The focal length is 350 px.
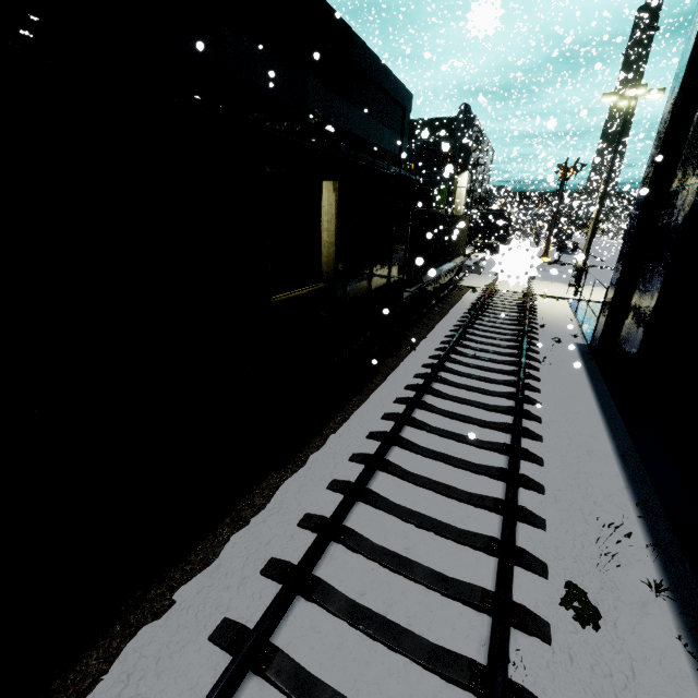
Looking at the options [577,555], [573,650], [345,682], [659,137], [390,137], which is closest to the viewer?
[345,682]

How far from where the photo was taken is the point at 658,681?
3.37m

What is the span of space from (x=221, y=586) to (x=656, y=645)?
4.71 m

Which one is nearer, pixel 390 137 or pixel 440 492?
pixel 440 492

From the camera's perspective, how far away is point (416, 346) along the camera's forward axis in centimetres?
1177

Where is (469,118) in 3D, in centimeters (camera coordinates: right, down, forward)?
(1381, -2644, 4000)

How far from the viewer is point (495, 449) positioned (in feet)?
20.9

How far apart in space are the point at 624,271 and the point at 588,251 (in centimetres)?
1064

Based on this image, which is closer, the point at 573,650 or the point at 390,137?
the point at 573,650

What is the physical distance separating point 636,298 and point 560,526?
339 inches

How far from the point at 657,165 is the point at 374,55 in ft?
43.2

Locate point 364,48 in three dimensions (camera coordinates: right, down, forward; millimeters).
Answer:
(695, -13210, 15344)

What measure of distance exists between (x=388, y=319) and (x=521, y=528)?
6.99 meters

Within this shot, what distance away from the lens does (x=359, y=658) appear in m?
3.36

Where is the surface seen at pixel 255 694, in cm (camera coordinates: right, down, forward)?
(-82, 302, 305)

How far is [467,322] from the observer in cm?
1356

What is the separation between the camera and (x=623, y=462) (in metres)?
6.45

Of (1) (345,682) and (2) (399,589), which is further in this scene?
(2) (399,589)

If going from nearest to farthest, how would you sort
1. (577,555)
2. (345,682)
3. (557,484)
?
(345,682) < (577,555) < (557,484)

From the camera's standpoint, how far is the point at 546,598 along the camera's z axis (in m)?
3.95

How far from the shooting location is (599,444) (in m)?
6.97

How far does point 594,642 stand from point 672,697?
0.63 meters

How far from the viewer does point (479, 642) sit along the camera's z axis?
3502mm
